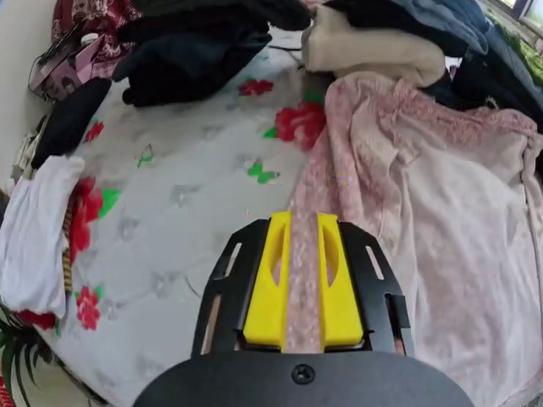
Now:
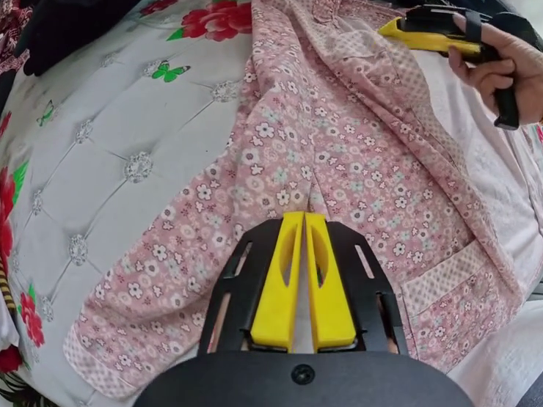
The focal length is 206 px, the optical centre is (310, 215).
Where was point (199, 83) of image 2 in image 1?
[285, 191]
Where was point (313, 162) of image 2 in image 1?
hidden
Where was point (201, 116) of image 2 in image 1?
hidden
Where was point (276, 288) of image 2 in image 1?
moved
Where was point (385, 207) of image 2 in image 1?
hidden
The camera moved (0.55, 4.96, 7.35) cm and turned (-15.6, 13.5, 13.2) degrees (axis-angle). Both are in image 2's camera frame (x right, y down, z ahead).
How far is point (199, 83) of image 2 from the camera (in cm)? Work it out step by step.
In image 1: (285, 191)
Lens distortion: too large to triangulate
Depth ~ 17.0 cm
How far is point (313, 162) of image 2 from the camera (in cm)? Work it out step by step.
In image 1: hidden, so can't triangulate
Depth ~ 17.3 cm
